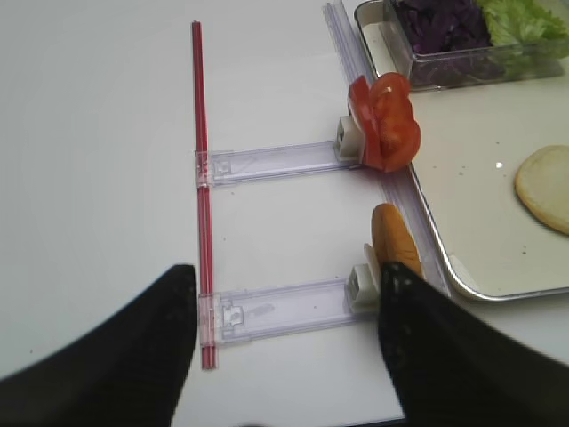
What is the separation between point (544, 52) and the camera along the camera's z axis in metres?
0.437

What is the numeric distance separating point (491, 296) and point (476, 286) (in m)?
0.029

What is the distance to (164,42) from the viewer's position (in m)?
0.506

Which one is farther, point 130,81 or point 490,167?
point 130,81

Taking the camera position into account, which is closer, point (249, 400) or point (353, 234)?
point (249, 400)

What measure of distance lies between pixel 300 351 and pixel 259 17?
392 millimetres

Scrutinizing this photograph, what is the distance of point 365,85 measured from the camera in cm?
37.9

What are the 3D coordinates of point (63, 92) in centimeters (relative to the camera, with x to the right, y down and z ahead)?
(-23.5, -10.7, 46.4)

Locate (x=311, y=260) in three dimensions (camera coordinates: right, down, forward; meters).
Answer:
(0.021, 0.055, 0.356)

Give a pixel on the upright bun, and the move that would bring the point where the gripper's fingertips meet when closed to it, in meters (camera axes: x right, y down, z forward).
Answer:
(396,245), offset (0.065, 0.003, 0.138)

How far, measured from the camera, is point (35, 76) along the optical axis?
0.478 meters

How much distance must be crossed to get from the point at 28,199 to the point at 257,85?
24.4 cm

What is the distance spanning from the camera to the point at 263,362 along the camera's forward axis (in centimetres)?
31.3

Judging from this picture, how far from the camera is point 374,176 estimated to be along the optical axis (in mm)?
401

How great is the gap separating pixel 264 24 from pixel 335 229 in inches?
11.23

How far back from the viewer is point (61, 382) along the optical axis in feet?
0.210

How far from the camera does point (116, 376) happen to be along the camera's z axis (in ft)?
0.223
